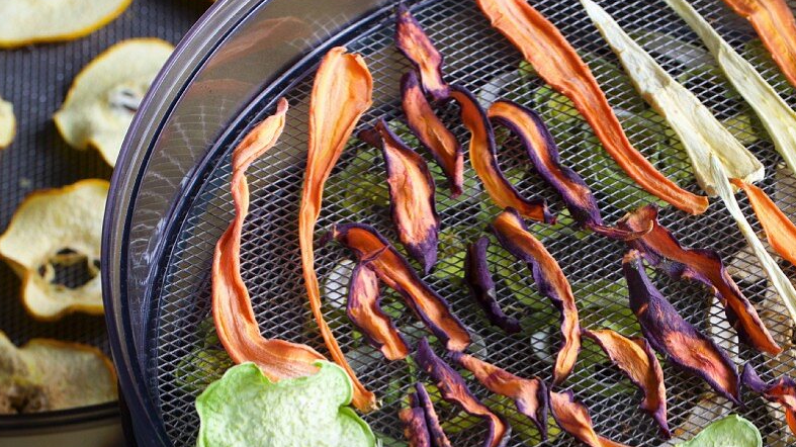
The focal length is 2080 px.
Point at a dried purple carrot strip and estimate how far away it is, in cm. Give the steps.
Pixel: (544, 284)
Endpoints: (509, 210), (573, 366)
Apparent size = sqrt((573 - 509)^2 + (366 - 210)^2) = 169 px
Actual size: about 4.9 cm
Distance from the camera = focal length * actual size / apparent size = 2080 * 4.9 / 169 = 60.3 cm
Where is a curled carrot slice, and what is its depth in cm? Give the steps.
Pixel: (322, 157)
Endpoints: (332, 51), (352, 400)
Apparent size = sqrt((352 - 332)^2 + (400 - 51)^2) = 350 px
Actual size: about 11.0 cm
Distance from the camera = focal length * actual size / apparent size = 2080 * 11.0 / 350 = 65.4 cm
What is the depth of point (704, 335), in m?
0.599
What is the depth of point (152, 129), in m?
0.630
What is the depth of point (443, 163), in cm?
63.6
